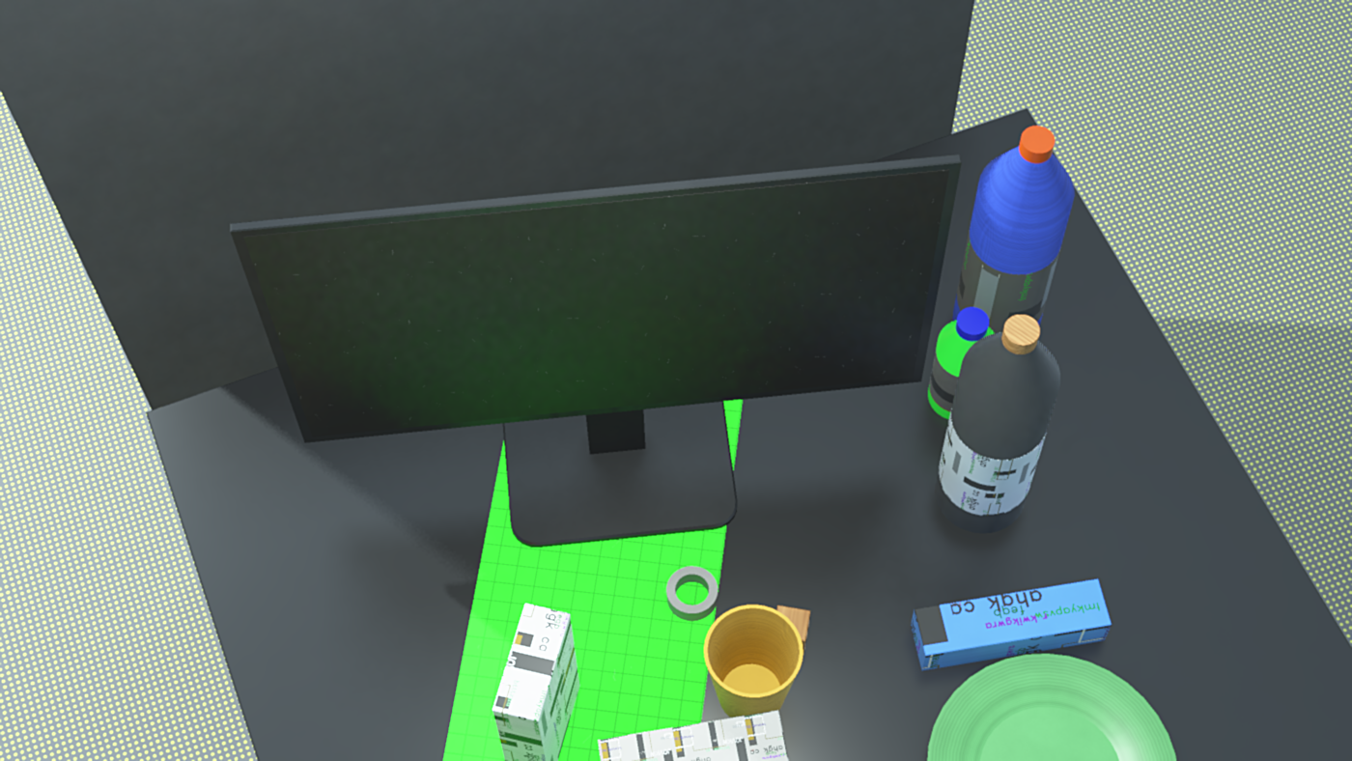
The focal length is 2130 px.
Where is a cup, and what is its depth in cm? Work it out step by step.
Pixel: (752, 659)
Opposite edges: (707, 666), (801, 651)
Apparent size = √((801 - 707)² + (666 - 651)²) = 95 px
Real size ≈ 8.8 cm
Distance from the camera = focal length · real size / apparent size = 2130 · 8.8 / 95 = 197.3 cm
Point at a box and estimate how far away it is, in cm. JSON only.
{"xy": [537, 687], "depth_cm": 179.5}
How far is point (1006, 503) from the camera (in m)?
1.999
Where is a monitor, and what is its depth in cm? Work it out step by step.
Pixel: (605, 325)
Opposite edges: (288, 394), (929, 334)
Apparent size = √((929 - 288)² + (394 - 334)²) = 644 px
Real size ≈ 57.8 cm
Distance from the camera = focal length · real size / apparent size = 2130 · 57.8 / 644 = 191.2 cm
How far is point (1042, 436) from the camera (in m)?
1.915
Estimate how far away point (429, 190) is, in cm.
226.5
